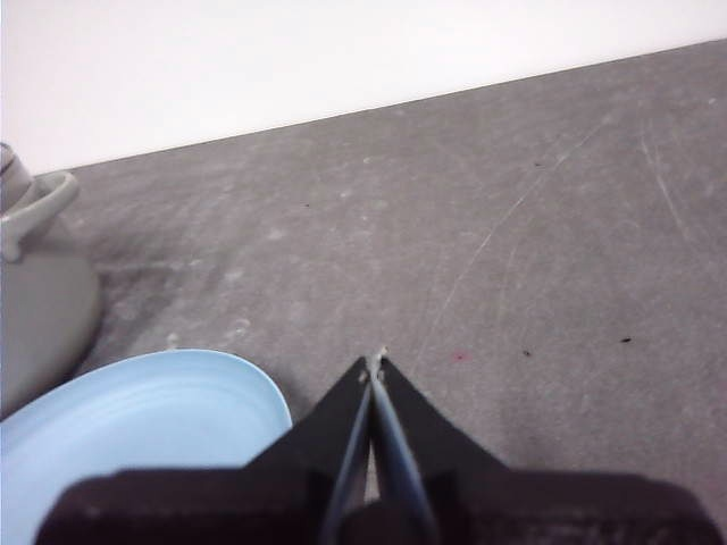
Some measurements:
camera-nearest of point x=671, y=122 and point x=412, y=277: point x=412, y=277
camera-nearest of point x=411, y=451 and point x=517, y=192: point x=411, y=451
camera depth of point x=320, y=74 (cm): 70.6
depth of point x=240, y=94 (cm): 72.9
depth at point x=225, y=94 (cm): 73.0
